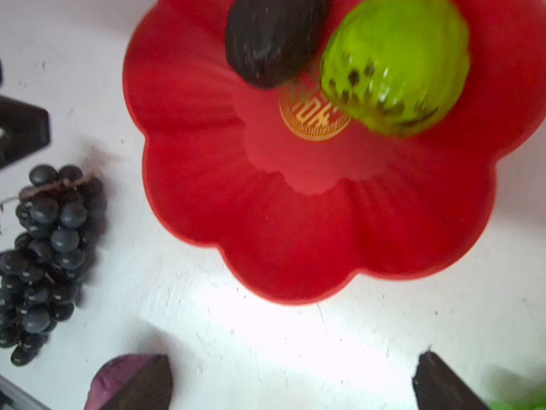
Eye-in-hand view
### Compared to the blackish avocado, is the lime-green lumpy fruit at (395, 63) more to the left or to the right in this photo?
right

### quick one: does the gold emblem move right or left to get to the lime-green lumpy fruit at (395, 63)?
right

### Robot gripper question: is the fruit bowl at (316, 200) within 0.2 meters of the fingertips in a straight line?
yes

